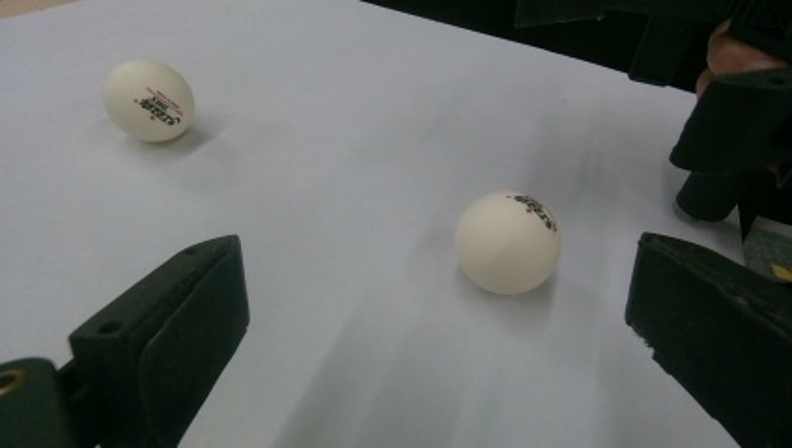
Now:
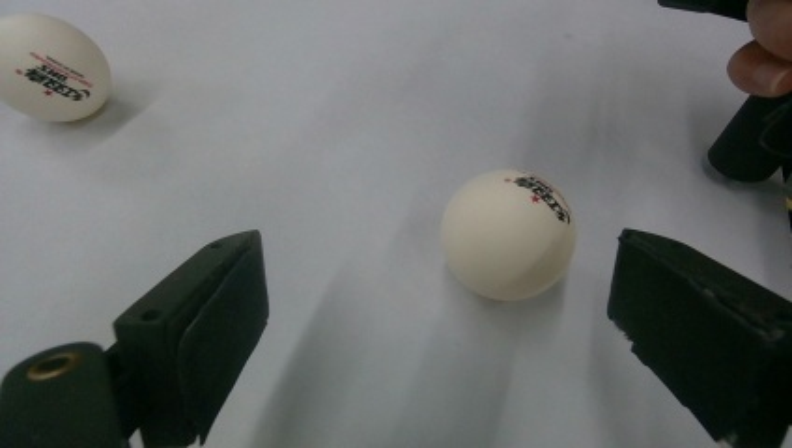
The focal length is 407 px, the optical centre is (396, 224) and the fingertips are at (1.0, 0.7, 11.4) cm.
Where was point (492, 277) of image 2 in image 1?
[494, 274]
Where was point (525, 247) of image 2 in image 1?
[521, 246]
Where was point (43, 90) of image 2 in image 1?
[149, 115]
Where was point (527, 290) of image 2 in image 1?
[522, 285]
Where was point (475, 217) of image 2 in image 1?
[482, 223]
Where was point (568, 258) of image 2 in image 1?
[555, 260]
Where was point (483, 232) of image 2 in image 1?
[489, 235]
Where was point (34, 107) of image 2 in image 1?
[138, 128]
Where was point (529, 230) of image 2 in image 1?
[524, 235]
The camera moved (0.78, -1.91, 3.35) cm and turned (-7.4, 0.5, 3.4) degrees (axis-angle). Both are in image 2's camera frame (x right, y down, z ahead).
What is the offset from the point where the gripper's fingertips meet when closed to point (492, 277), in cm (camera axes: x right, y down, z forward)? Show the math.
Same point in image 1: (494, 274)
Lens distortion: small
Corrected for the turn = (494, 274) rotated by (7.4, -0.5, -3.4) degrees = (491, 215)
Shift in y = 215 - 277 = -62 px
Pixels from centre = 215 - 224 = -9 px
Depth = (focal length × move down - pixels from centre × move ahead) / shift = (407 × (-1.91) - (-9) × 3.35) / (-62) = (-777.37 - (-30.15)) / (-62) = -747.22 / (-62) = 12.1 cm
Right of the camera = (x - centre x) × depth / focal length = (492 - 396) × 12.1 / 407 = 2.9 cm
Down from the camera = (y - centre y) × depth / focal length = (277 - 224) × 12.1 / 407 = 1.6 cm
Offset = (right, down, depth) - fingertips = (2.9, 1.6, 12.1) - (1.0, 0.7, 11.4) = (1.9, 0.9, 0.7) cm
Would the fingertips close on that exact spot? yes
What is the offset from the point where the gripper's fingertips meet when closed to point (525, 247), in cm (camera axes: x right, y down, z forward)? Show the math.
Same point in image 1: (521, 246)
Lens distortion: small
Corrected for the turn = (521, 246) rotated by (7.4, -0.5, -3.4) degrees = (517, 186)
Shift in y = 186 - 247 = -61 px
Pixels from centre = 186 - 224 = -38 px
Depth = (focal length × move down - pixels from centre × move ahead) / shift = (407 × (-1.91) - (-38) × 3.35) / (-61) = (-777.37 - (-127.3)) / (-61) = -650.07 / (-61) = 10.7 cm
Right of the camera = (x - centre x) × depth / focal length = (525 - 396) × 10.7 / 407 = 3.4 cm
Down from the camera = (y - centre y) × depth / focal length = (247 - 224) × 10.7 / 407 = 0.6 cm
Offset = (right, down, depth) - fingertips = (3.4, 0.6, 10.7) - (1.0, 0.7, 11.4) = (2.4, -0.1, -0.7) cm
Would the fingertips close on that exact spot? maybe
